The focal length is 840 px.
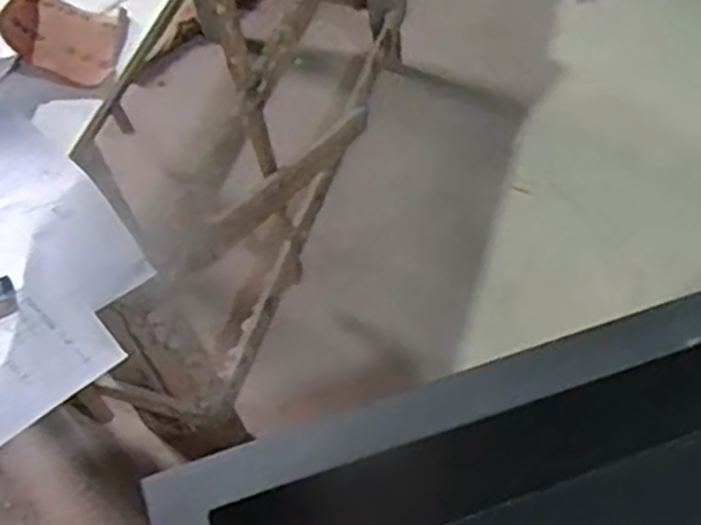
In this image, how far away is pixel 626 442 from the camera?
0.59 metres

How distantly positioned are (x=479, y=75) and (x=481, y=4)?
15.8cm

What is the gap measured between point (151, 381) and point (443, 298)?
68.2 cm

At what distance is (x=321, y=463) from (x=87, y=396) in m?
1.06

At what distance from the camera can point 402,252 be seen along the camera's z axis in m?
1.70

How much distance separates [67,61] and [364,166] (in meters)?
0.85

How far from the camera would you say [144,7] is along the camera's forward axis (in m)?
0.93

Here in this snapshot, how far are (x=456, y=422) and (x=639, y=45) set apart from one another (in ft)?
5.58

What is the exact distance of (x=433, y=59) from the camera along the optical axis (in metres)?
1.94

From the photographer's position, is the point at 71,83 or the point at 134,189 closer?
the point at 71,83

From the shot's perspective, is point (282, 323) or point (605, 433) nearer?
point (605, 433)

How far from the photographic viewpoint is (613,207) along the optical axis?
1637mm

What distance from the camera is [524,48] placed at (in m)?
2.04

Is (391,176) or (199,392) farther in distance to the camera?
(391,176)

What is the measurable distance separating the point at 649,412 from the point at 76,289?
1.558ft

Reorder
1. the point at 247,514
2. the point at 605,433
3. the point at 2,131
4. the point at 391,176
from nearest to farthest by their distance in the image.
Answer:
1. the point at 247,514
2. the point at 605,433
3. the point at 2,131
4. the point at 391,176

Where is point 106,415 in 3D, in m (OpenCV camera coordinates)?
(-0.417, 0.265, 1.451)

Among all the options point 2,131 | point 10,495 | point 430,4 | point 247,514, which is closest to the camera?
point 247,514

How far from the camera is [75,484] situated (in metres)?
1.52

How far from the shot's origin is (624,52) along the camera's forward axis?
192.1 cm

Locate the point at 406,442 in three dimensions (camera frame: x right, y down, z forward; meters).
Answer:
(0.031, 0.099, 0.451)

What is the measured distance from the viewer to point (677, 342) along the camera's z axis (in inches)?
18.33

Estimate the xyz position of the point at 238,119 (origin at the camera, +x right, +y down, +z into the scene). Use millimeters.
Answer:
(-153, -197, 1190)
